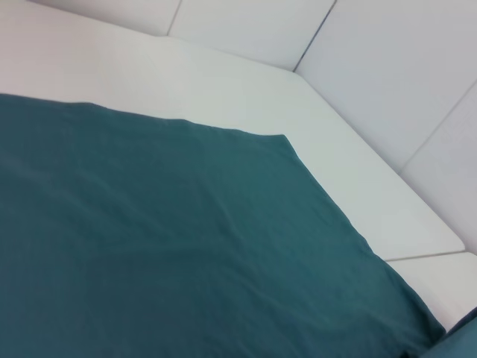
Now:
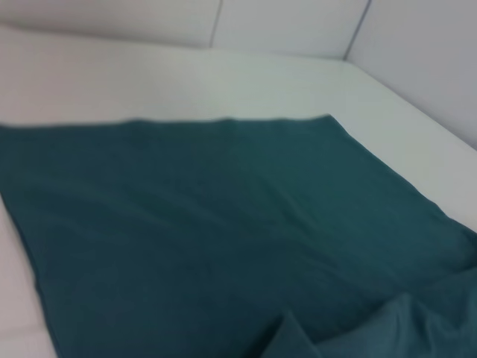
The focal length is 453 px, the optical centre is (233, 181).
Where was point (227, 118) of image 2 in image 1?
[181, 118]
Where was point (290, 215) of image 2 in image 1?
[228, 231]
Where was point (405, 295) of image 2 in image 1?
[323, 327]
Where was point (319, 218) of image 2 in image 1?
[255, 238]
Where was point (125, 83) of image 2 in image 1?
[80, 63]
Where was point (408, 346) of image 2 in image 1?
out of view
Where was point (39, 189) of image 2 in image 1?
out of view
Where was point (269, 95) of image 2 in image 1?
[226, 104]
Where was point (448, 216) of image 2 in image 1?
[374, 252]
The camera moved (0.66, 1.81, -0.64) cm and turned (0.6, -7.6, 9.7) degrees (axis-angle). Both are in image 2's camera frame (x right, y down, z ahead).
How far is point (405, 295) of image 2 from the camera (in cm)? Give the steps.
Same point in image 1: (323, 327)
Lens distortion: small
Without the rotation = (323, 327) rotated by (-0.6, 7.6, -9.7) degrees = (413, 315)
Parallax in y = 315 - 295 = 20 px
Pixels from centre = 315 - 181 = 134 px
Depth = (focal length × move down - pixels from centre × move ahead) / parallax = (453 × 1.81 - 134 × (-0.64)) / 20 = (819.93 - (-85.76)) / 20 = 905.69 / 20 = 45.3 cm
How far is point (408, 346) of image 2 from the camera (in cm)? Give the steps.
Same point in image 1: out of view, so can't triangulate
Estimated depth ≈ 39.5 cm
